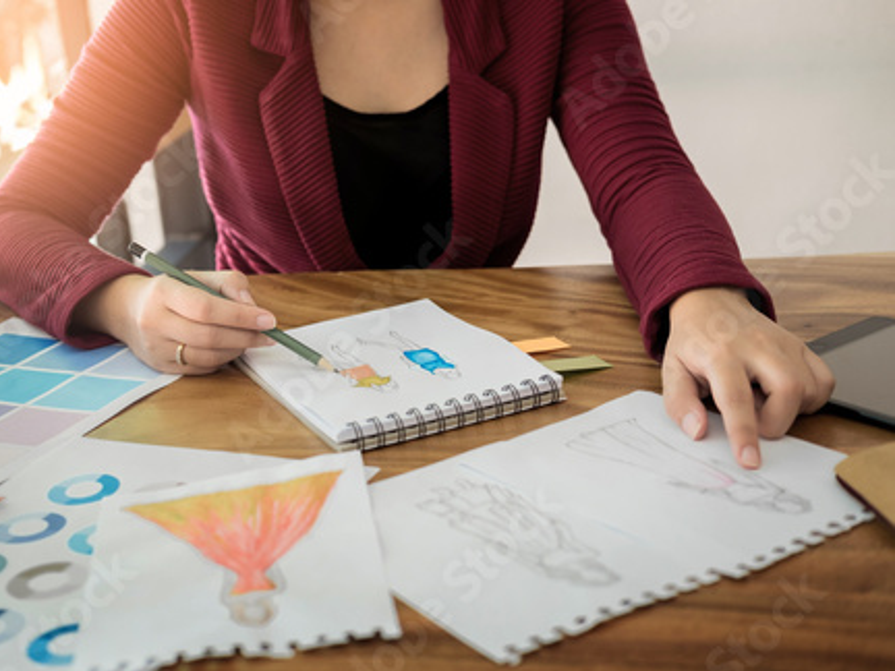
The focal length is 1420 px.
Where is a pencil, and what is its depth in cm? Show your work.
Position in the image: (201, 286)
Edges: (129, 245), (336, 369)
Span in pixels = √((336 - 129)² + (369 - 245)²) = 241 px
True span ≈ 15.5 cm
Depth = focal length · true span / span in pixels = 1420 · 15.5 / 241 = 91.3 cm
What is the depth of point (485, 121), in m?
1.170
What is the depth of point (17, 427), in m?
0.865
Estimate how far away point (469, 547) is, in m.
0.723
